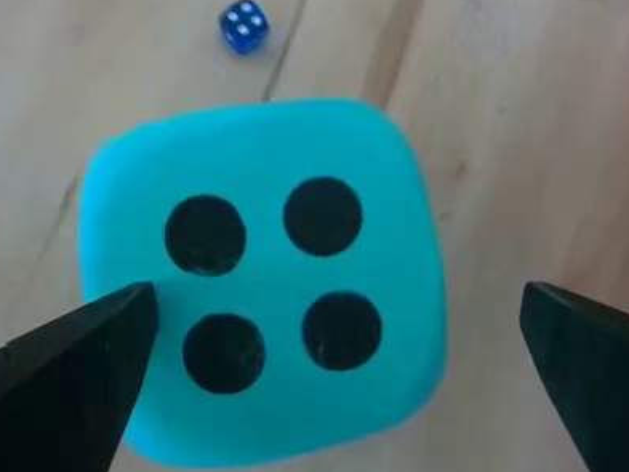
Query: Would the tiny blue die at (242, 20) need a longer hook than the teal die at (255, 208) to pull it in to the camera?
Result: Yes.
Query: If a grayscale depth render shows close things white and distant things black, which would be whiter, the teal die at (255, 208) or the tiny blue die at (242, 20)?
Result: The teal die.
